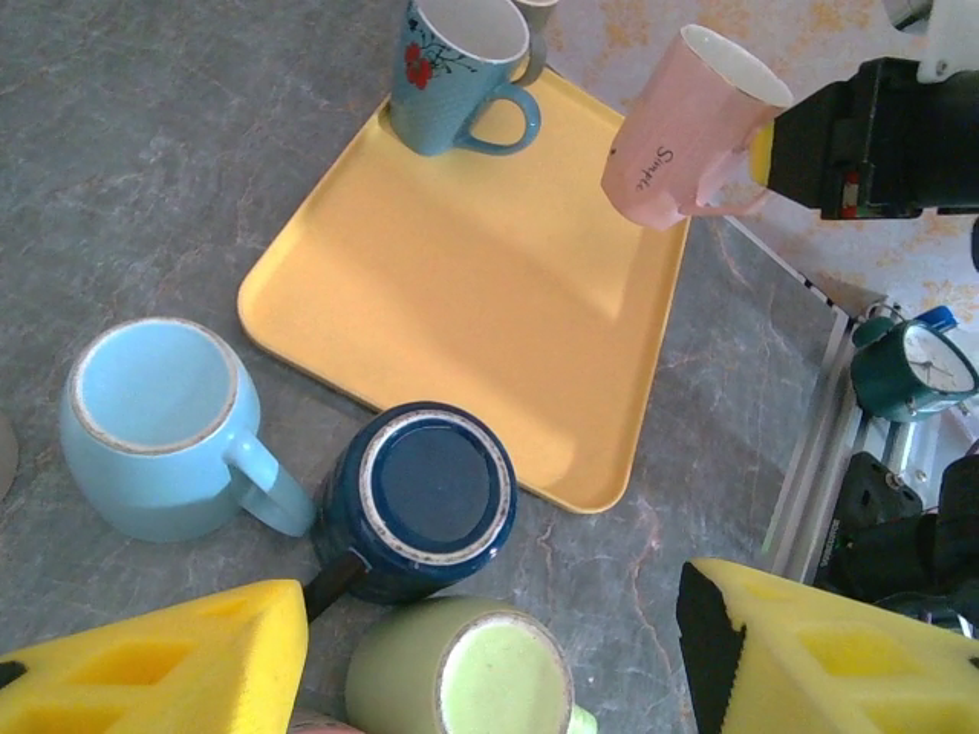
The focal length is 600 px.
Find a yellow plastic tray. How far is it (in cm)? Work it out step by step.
Position in the image: (481, 283)
Endpoints: (329, 170), (660, 343)
Size in the image = √((660 - 329)² + (343 - 170)²) = 373 px
Actual size ≈ 27.4 cm
Distance = focal length × actual size / size in the image = 600 × 27.4 / 373 = 44.1 cm
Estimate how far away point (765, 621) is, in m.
0.070
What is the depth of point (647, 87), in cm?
37.9
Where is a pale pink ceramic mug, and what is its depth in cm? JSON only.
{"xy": [709, 95], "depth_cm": 34.3}
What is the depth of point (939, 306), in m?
0.568
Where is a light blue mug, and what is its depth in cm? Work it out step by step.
Position in the image: (164, 451)
Endpoints: (82, 492), (258, 406)
Size in the image = √((258 - 82)² + (492 - 406)²) = 196 px
Actual size ≈ 7.7 cm
Distance = focal length × actual size / size in the image = 600 × 7.7 / 196 = 23.6 cm
